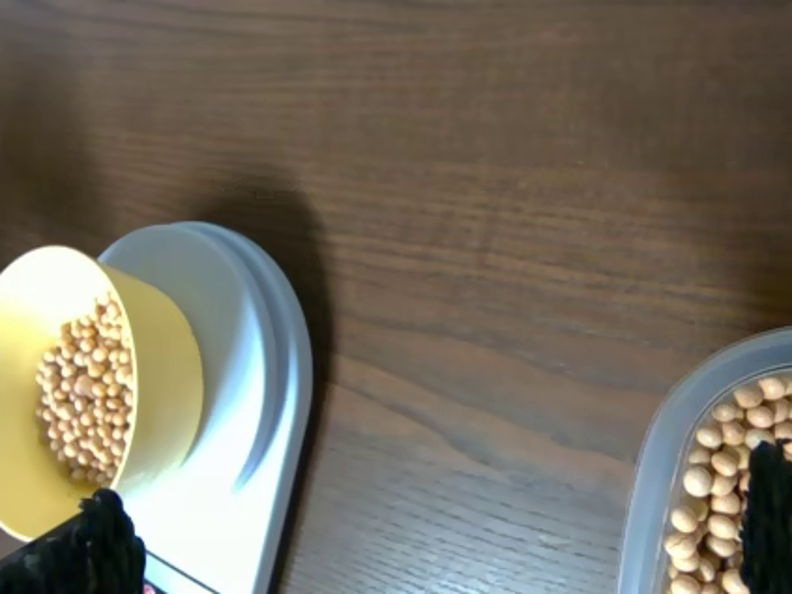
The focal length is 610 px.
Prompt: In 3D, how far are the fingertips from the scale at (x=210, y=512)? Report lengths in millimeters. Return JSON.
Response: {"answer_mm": 213}

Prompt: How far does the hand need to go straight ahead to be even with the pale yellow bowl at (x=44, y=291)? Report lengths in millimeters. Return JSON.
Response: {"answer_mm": 176}

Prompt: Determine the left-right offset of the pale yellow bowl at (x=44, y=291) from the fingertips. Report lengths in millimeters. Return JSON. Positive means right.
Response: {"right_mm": -169}

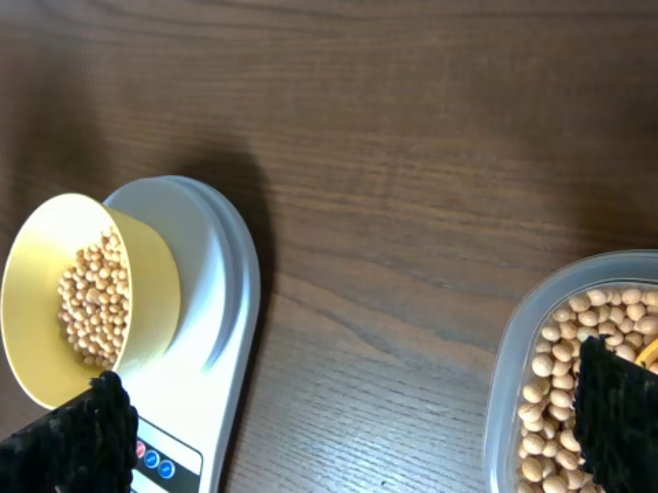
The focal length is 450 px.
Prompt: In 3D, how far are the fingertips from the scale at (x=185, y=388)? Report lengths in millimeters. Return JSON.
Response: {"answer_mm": 213}

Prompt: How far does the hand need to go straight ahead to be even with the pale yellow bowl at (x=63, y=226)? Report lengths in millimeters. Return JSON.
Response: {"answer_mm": 177}

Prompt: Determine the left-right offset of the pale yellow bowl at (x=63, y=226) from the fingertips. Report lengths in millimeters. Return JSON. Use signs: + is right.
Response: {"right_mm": -169}

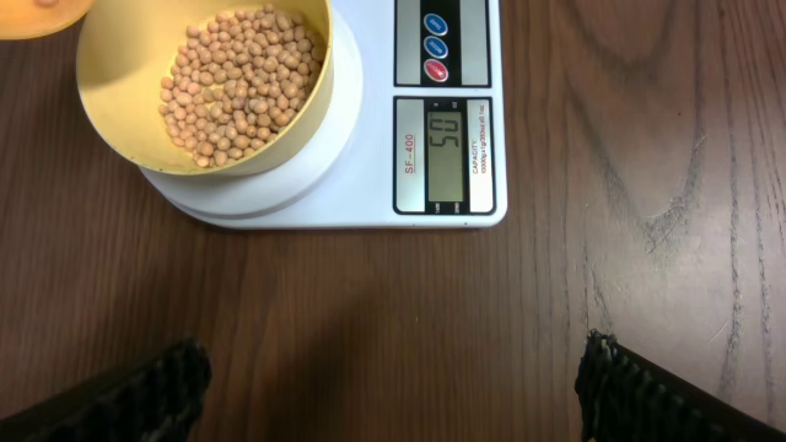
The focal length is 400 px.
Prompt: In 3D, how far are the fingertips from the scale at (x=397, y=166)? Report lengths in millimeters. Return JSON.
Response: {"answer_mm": 136}

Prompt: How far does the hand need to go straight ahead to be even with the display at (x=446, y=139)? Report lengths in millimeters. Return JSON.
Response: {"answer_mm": 146}

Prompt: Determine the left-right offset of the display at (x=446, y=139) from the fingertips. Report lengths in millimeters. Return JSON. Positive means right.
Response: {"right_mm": 28}

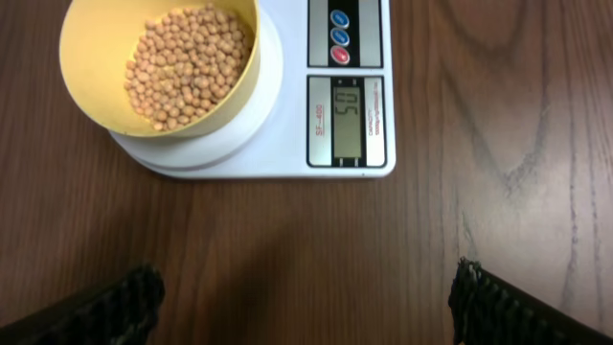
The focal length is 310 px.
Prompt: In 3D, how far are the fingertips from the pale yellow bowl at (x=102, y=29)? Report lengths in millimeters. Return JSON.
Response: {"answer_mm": 205}

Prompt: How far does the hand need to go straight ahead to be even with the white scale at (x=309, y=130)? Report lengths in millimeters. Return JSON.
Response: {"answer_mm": 136}

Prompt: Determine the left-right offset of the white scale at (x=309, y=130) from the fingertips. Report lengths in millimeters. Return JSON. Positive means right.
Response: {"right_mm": 1}

